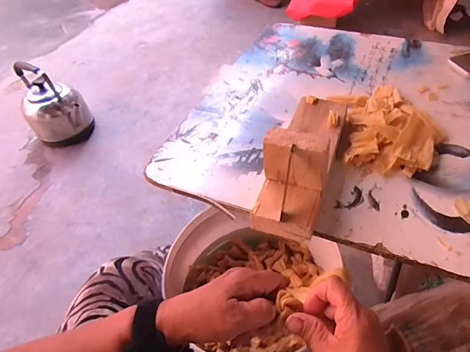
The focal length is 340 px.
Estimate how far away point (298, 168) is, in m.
0.465
